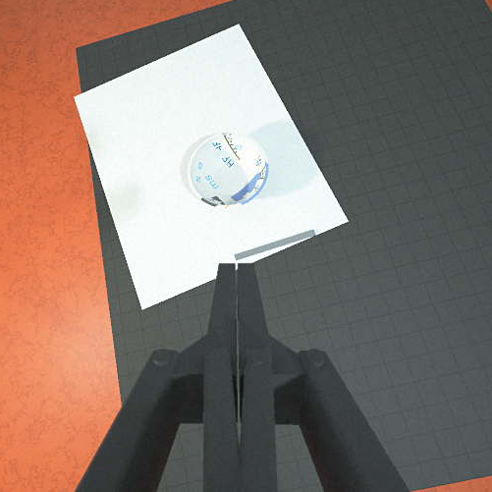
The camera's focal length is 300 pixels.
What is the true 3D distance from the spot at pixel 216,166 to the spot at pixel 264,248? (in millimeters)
150
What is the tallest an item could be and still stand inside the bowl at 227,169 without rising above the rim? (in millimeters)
37
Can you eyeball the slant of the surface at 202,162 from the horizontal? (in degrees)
51
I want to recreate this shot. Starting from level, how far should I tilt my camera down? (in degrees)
80
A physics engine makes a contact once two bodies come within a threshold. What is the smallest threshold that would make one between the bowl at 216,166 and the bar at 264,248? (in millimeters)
65
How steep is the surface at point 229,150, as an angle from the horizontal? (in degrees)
46
